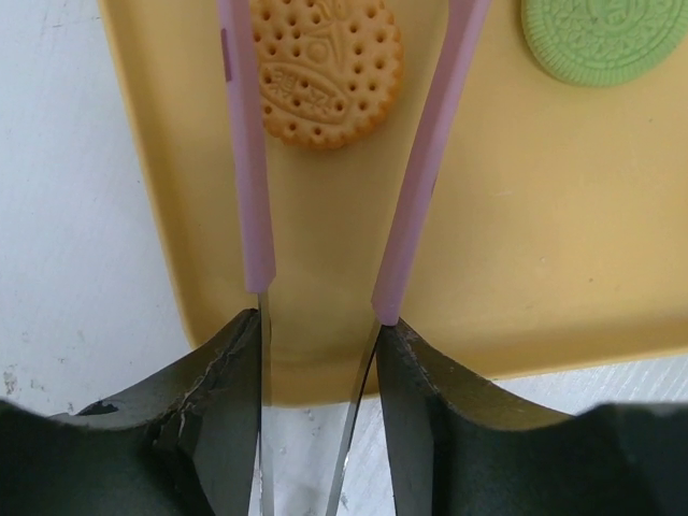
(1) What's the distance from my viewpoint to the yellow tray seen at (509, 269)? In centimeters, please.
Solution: approximately 14.7 centimeters
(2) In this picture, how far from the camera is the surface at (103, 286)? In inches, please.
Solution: approximately 6.3 inches
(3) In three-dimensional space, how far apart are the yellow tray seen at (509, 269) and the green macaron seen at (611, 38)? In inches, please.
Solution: approximately 2.8 inches
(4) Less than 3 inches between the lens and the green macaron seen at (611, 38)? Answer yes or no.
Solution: no
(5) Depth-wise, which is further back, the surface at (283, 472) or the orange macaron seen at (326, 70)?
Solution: the surface at (283, 472)
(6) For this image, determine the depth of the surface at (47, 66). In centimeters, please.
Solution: approximately 14.6 centimeters
